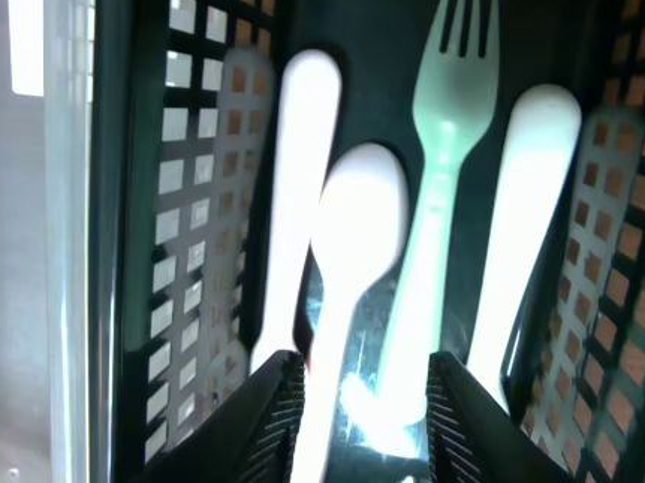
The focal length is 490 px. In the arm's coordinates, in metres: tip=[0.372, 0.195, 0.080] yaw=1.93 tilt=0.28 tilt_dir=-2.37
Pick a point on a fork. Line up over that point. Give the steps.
Fork: at (454, 94)
Where the gripper would land: (388, 273)
Error right in the image: about 0.021 m
Error up in the image: about 0.061 m
Image right, in the arm's axes = (cos(yaw), sin(yaw)) = (cos(1.93), sin(1.93)) = (-0.352, 0.936)
Image up, in the arm's axes = (-sin(yaw), cos(yaw)) = (-0.936, -0.352)
Move = error right * image right + error up * image up = 0.021 * (-0.352, 0.936) + 0.061 * (-0.936, -0.352) = (-0.064, -0.002) m
Target = tip + move = (0.372, 0.195) + (-0.064, -0.002) = (0.308, 0.193) m
Length of the move = sqrt((-0.064)^2 + (-0.002)^2) = 0.064 m
Already lined up (within 0.02 m)? 0.064 >= 0.02, so no
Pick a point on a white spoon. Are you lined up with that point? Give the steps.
White spoon: at (361, 216)
Where the gripper would land: (388, 273)
Error right in the image: about -0.010 m
Error up in the image: about 0.020 m
Image right, in the arm's axes = (cos(yaw), sin(yaw)) = (cos(1.93), sin(1.93)) = (-0.352, 0.936)
Image up, in the arm's axes = (-sin(yaw), cos(yaw)) = (-0.936, -0.352)
Move = error right * image right + error up * image up = -0.010 * (-0.352, 0.936) + 0.020 * (-0.936, -0.352) = (-0.015, -0.016) m
Target = tip + move = (0.372, 0.195) + (-0.015, -0.016) = (0.357, 0.179) m
Length of the move = sqrt((-0.015)^2 + (-0.016)^2) = 0.022 m
Lined up (within 0.02 m)? 0.022 >= 0.02, so no
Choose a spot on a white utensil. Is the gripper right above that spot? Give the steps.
White utensil: at (312, 74)
Where the gripper would land: (388, 273)
Error right in the image: about -0.026 m
Error up in the image: about 0.067 m
Image right, in the arm's axes = (cos(yaw), sin(yaw)) = (cos(1.93), sin(1.93)) = (-0.352, 0.936)
Image up, in the arm's axes = (-sin(yaw), cos(yaw)) = (-0.936, -0.352)
Move = error right * image right + error up * image up = -0.026 * (-0.352, 0.936) + 0.067 * (-0.936, -0.352) = (-0.054, -0.048) m
Target = tip + move = (0.372, 0.195) + (-0.054, -0.048) = (0.318, 0.147) m
Length of the move = sqrt((-0.054)^2 + (-0.048)^2) = 0.072 m
Lined up (within 0.02 m)? 0.072 >= 0.02, so no
